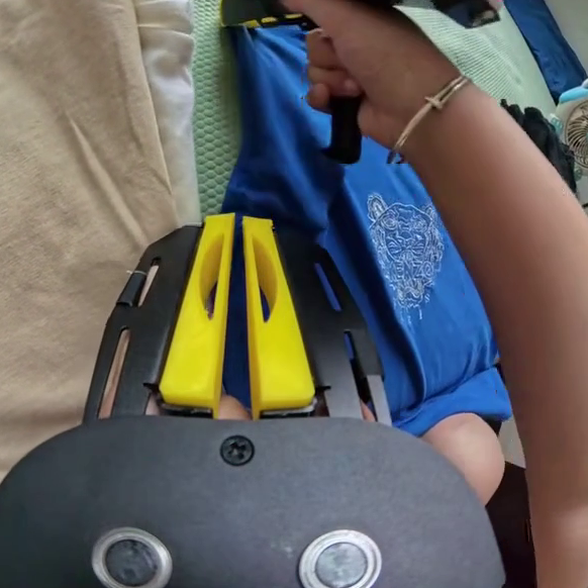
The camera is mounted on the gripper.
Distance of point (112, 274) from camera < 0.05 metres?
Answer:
no
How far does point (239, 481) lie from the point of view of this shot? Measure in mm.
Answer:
49 millimetres
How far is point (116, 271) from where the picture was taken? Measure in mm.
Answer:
121 millimetres
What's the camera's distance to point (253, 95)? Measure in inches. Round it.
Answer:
8 inches
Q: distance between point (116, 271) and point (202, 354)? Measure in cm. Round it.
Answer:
8 centimetres
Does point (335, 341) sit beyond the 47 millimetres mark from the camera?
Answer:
yes
